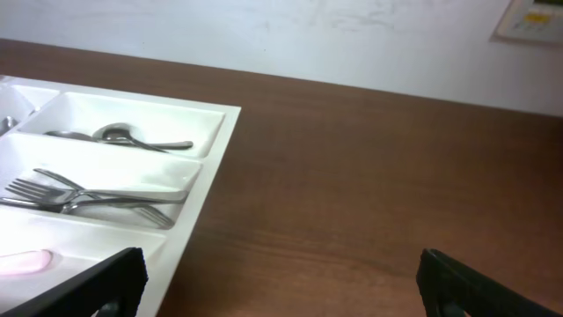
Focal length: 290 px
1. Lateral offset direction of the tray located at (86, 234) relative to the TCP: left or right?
left
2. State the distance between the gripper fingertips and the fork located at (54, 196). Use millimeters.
351
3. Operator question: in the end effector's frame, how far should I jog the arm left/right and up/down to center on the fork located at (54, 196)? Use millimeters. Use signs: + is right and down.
-263, 107
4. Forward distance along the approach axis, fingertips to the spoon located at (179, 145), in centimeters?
31
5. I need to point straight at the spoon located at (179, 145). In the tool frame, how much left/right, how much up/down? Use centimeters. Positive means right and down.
-15, 8
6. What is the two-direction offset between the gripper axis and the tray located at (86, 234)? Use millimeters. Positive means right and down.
-182, 105
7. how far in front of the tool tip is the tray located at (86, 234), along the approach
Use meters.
0.14
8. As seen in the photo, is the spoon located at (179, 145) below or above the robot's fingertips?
above
